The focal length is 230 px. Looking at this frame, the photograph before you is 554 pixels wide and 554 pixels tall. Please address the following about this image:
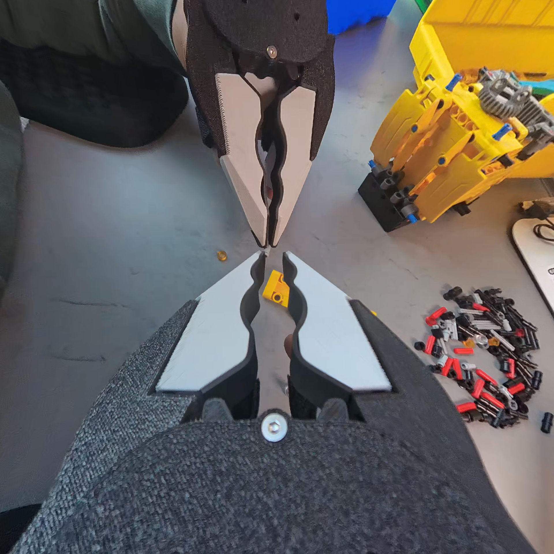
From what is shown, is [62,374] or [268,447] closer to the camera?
[268,447]

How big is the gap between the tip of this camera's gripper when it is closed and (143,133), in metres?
0.185

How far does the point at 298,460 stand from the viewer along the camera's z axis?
47 mm

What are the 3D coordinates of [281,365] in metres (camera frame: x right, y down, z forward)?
(0.003, 0.066, 0.173)

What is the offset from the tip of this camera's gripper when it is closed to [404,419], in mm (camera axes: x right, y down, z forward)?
(31, 49, -96)

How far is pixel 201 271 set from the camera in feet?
0.620

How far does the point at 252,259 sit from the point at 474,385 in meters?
0.205

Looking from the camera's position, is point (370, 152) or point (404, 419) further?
point (370, 152)

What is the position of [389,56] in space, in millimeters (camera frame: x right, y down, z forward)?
(170, -333, 352)

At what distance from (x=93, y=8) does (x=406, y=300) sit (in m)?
0.361

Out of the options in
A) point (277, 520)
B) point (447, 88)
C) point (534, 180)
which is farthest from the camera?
point (534, 180)

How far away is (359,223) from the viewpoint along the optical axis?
0.231 metres

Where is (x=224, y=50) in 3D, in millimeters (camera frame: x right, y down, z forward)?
(-28, -122, 126)

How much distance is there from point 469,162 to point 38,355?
1.019 feet

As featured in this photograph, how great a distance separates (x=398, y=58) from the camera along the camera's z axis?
0.354m

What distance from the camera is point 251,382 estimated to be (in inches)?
3.01

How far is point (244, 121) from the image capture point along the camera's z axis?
0.138 m

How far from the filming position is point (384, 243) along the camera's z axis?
22.7cm

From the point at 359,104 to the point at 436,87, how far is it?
0.544 feet

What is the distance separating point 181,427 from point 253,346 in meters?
0.030

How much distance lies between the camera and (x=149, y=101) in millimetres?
220

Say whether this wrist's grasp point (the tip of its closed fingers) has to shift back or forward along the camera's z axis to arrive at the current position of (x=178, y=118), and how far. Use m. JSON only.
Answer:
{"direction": "forward", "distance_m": 0.091}

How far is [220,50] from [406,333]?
23.2 centimetres

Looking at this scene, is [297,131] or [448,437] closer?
[448,437]

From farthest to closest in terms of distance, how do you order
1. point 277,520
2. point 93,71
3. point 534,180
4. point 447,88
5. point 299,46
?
point 534,180, point 93,71, point 447,88, point 299,46, point 277,520

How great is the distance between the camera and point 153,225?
0.645 feet

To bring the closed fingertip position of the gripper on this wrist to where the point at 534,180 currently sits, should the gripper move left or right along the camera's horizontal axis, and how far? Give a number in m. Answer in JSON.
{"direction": "right", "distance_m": 0.332}
